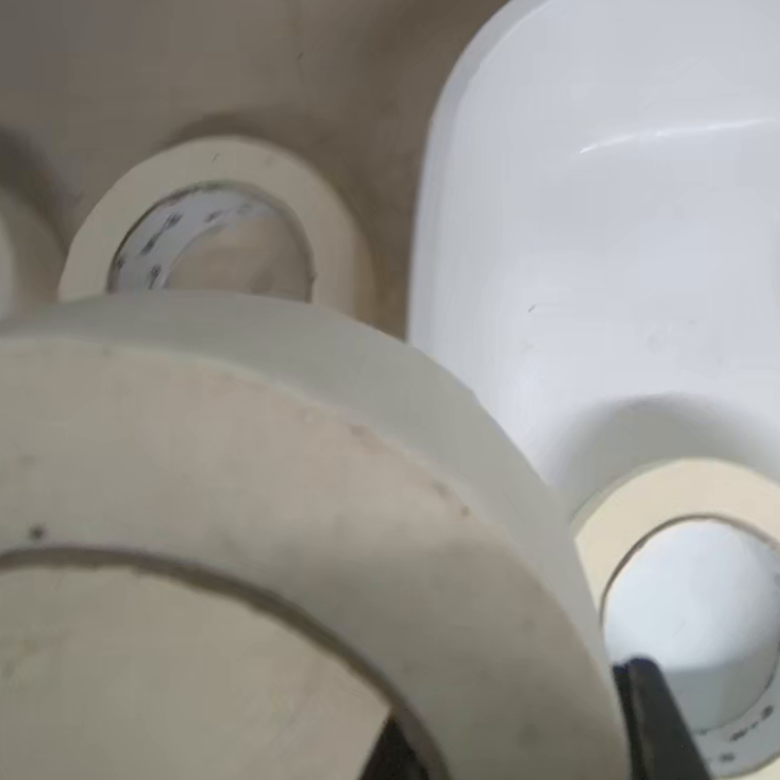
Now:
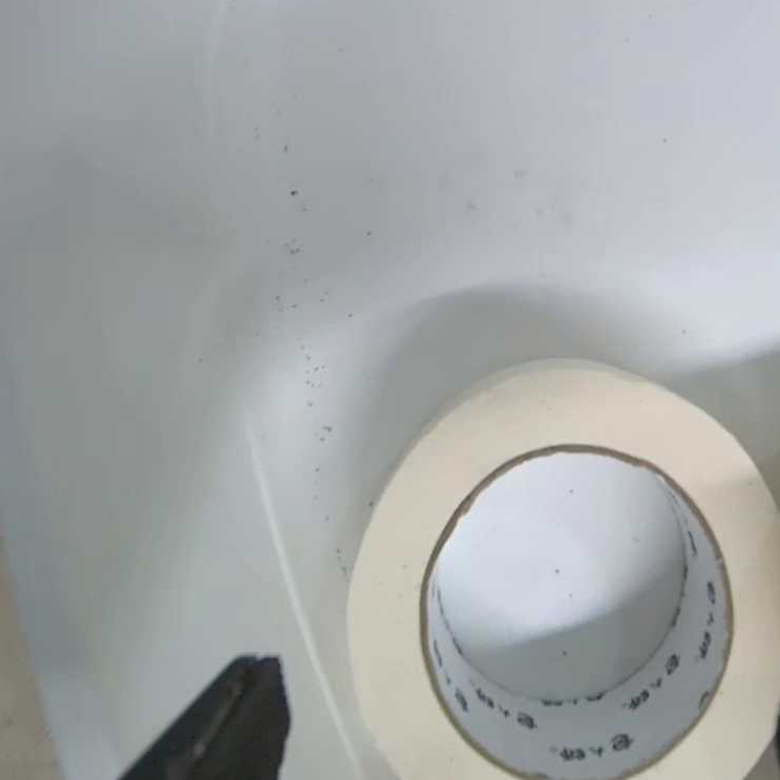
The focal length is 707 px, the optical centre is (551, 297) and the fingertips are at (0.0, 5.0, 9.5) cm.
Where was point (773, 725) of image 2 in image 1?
out of view
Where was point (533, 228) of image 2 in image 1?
[699, 365]
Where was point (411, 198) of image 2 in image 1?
[615, 326]
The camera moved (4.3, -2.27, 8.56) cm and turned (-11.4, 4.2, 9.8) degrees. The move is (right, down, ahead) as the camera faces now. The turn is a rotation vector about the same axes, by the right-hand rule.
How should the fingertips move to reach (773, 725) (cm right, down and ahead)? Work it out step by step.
Same point in image 1: out of view, so can't triangulate
Depth by eye ≈ 17.7 cm
Right of the camera ≈ 5.6 cm
Down from the camera ≈ 10.1 cm
Offset = (right, down, depth) - fingertips = (5.6, 10.1, 17.7) - (0.0, 5.0, 9.5) = (5.6, 5.1, 8.2) cm
If I closed now, would that point be between the fingertips? no
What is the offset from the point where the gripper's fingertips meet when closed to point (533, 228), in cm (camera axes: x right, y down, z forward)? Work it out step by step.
Same point in image 1: (699, 365)
Lens distortion: small
Corrected for the turn = (699, 365) rotated by (11.4, -4.2, -9.8) degrees = (643, 203)
Parallax in x = 643 - 533 = 110 px
Pixels from centre = 643 - 551 = 92 px
Depth = (focal length × move right - pixels from centre × move ahead) / parallax = (707 × 4.3 - 92 × 8.56) / 110 = (3040.1 - 787.52) / 110 = 2252.58 / 110 = 20.5 cm
Right of the camera = (x - centre x) × depth / focal length = (533 - 551) × 20.5 / 707 = -0.5 cm
Down from the camera = (y - centre y) × depth / focal length = (228 - 297) × 20.5 / 707 = -2.0 cm
Offset = (right, down, depth) - fingertips = (-0.5, -2.0, 20.5) - (0.0, 5.0, 9.5) = (-0.5, -7.0, 11.0) cm
If I closed now, would that point be between the fingertips? no
